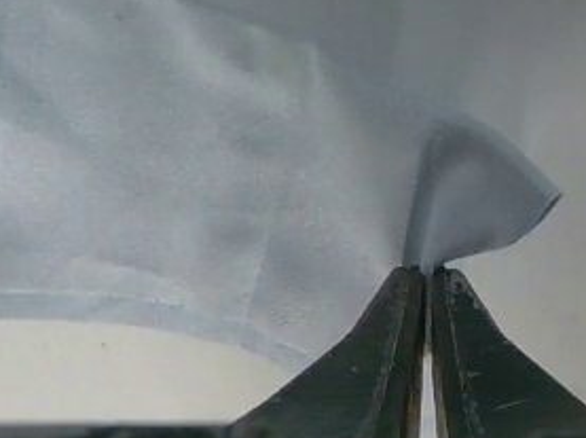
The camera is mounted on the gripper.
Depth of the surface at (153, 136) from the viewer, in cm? about 15.8 centimeters
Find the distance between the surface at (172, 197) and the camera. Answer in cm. about 16.3 centimeters
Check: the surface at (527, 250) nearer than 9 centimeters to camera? no
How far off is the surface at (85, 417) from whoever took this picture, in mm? about 248 millimeters
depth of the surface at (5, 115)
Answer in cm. about 15.7 centimeters
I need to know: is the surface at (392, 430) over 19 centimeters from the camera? no
